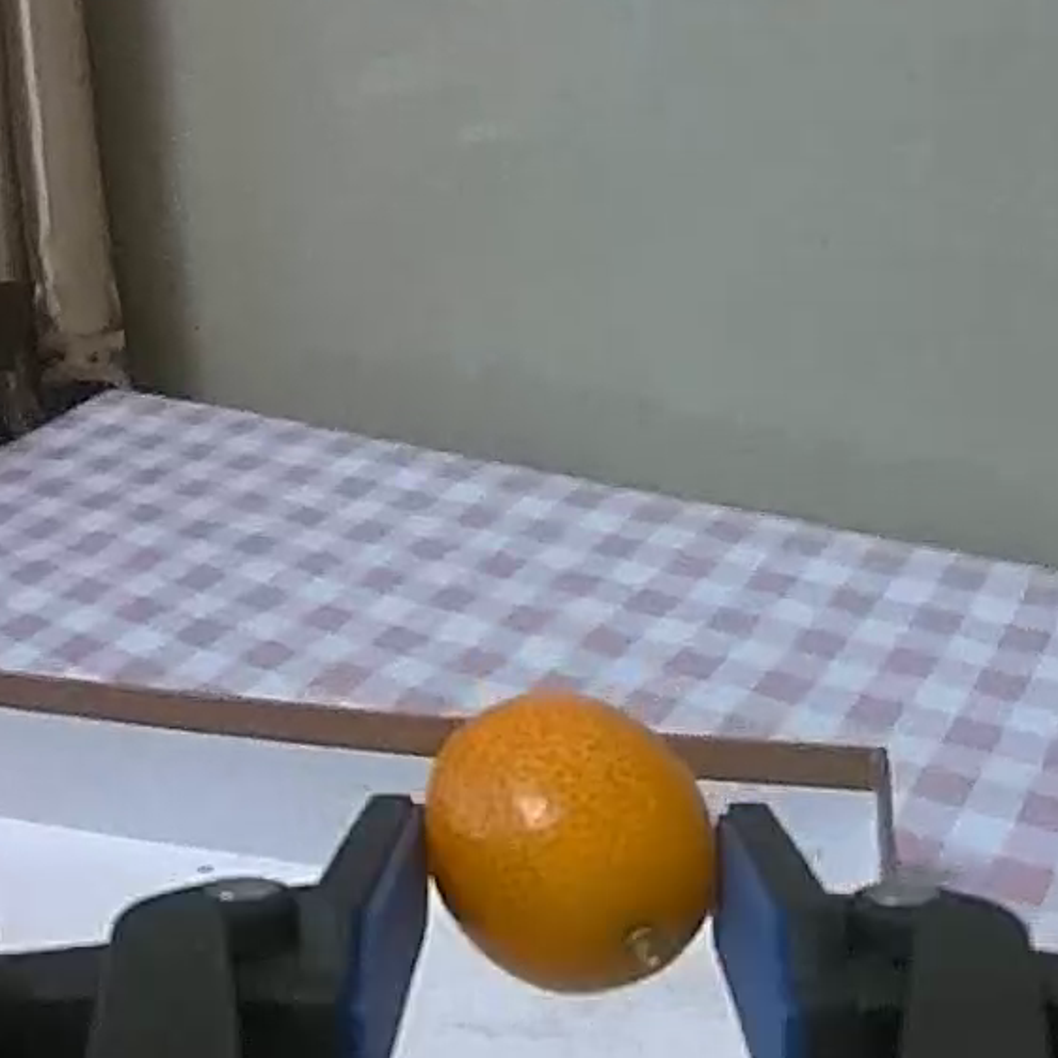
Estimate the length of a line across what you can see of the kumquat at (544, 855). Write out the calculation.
True size ~ 2.7 cm
Edge pixels: (445, 905), (694, 780)
Apparent size = sqrt((694 - 445)**2 + (905 - 780)**2) = 279 px
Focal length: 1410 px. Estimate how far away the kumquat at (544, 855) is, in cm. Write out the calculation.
Depth = focal length * true size / apparent size = 1410 * 2.7 / 279 = 13.6 cm
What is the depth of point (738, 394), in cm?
56.0
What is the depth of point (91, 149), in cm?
66.5
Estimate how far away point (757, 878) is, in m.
0.118
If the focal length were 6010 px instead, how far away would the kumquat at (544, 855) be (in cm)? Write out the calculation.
Depth = focal length * true size / apparent size = 6010 * 2.7 / 279 = 58.2 cm
